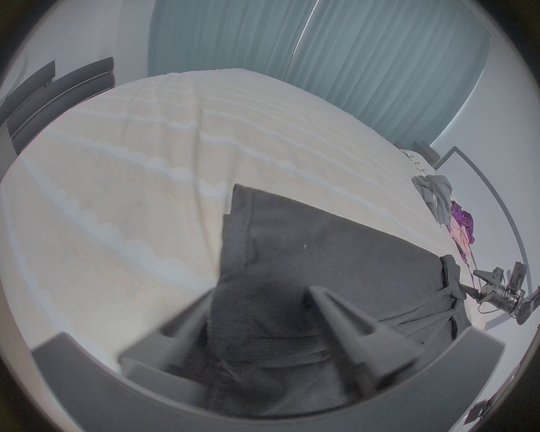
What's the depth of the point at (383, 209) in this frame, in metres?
~0.205 m.
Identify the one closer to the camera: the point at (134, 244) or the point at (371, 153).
The point at (134, 244).
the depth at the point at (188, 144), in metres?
~0.136 m.
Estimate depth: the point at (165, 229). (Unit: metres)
~0.089 m.
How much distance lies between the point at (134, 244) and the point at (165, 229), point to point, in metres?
~0.024 m.
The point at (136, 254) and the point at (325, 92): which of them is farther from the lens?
The point at (325, 92).
